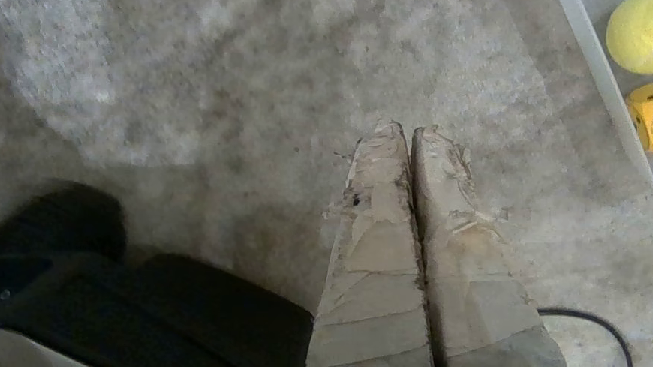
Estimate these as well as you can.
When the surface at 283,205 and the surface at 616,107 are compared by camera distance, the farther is the surface at 283,205.
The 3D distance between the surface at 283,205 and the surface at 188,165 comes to 10.3 centimetres.
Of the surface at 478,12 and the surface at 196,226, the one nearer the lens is the surface at 478,12.
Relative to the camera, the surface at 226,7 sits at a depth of 43.7 centimetres.
